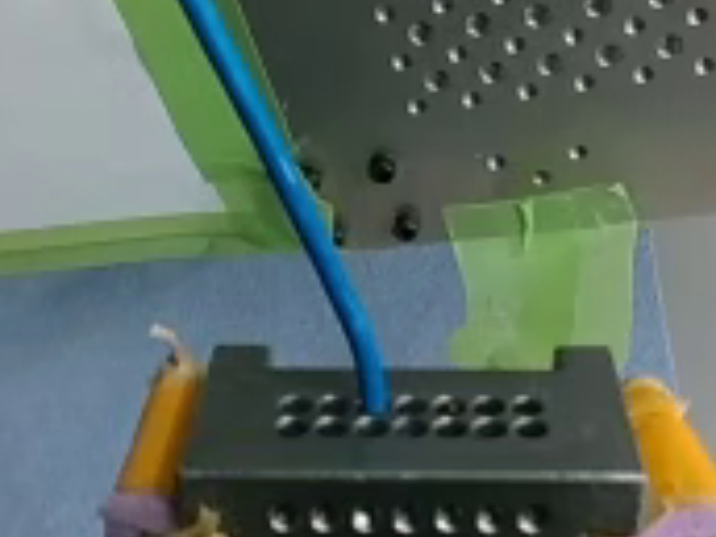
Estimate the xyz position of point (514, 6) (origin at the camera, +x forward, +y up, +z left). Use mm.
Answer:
(407, 86, -51)

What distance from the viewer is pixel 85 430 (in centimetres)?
66.8

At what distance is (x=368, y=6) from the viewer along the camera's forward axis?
0.417 m

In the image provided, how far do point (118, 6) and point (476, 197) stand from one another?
14.8 centimetres

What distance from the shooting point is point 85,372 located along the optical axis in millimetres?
656

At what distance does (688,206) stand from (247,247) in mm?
180

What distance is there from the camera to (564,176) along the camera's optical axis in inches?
18.02

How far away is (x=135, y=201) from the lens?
1.674ft

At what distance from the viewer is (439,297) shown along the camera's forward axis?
2.023 feet

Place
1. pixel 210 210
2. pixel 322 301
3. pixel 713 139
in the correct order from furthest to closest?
pixel 322 301 → pixel 210 210 → pixel 713 139

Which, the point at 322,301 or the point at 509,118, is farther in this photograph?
the point at 322,301

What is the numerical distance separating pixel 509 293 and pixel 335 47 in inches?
4.93

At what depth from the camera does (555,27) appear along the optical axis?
1.349 feet

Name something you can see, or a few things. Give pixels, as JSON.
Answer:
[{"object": "cable", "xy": [206, 27]}, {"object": "connector", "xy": [405, 468]}]

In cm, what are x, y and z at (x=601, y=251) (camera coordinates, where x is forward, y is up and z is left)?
(47.3, 0.6, -9.3)

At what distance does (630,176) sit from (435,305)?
0.611ft

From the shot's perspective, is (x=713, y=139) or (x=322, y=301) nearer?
(x=713, y=139)

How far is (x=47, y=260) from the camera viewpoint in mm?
551
